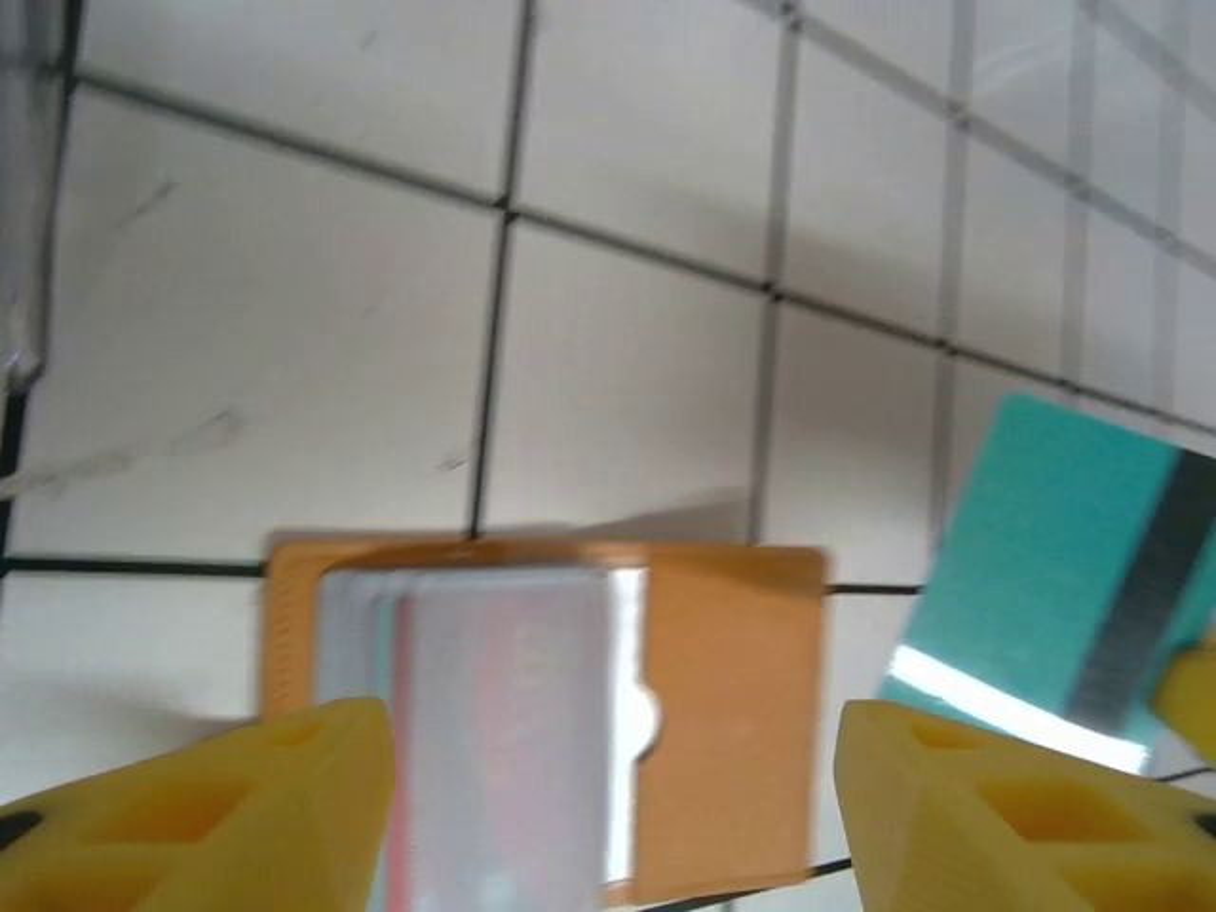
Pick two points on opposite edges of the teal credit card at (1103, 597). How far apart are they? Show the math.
True span ≈ 5.2 cm
Opposite edges: (944, 542), (1204, 633)
Span in pixels = √((1204 − 944)² + (633 − 542)²) = 275 px
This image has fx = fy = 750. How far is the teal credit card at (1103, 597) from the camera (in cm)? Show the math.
Distance from the camera = focal length × true span ÷ span in pixels = 750 × 5.2 ÷ 275 = 14.2 cm
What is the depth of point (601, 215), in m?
0.220
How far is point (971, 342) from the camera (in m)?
0.318
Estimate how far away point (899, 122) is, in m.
0.294
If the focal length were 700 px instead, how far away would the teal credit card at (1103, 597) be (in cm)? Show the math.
Distance from the camera = focal length × true span ÷ span in pixels = 700 × 5.2 ÷ 275 = 13.2 cm
